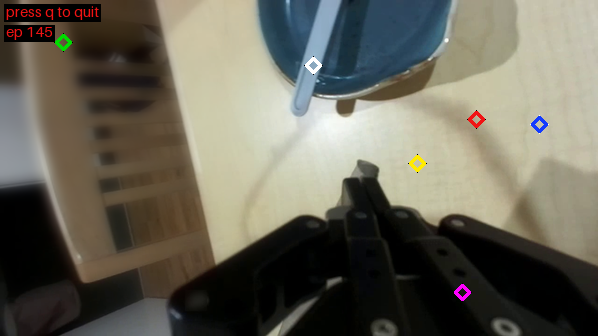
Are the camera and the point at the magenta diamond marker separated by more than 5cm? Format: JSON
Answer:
{"answer": true}
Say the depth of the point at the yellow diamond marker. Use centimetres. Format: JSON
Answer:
{"answer_cm": 29.2}
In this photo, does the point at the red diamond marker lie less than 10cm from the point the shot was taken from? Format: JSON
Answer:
{"answer": false}
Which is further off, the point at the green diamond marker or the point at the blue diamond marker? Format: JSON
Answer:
{"answer": "point at the green diamond marker"}
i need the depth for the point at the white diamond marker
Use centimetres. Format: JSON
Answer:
{"answer_cm": 29.3}
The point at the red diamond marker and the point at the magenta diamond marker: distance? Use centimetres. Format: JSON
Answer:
{"answer_cm": 21.4}
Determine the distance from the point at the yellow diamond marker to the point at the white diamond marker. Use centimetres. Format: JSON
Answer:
{"answer_cm": 12.2}
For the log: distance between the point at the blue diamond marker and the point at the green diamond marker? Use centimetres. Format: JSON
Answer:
{"answer_cm": 67.0}
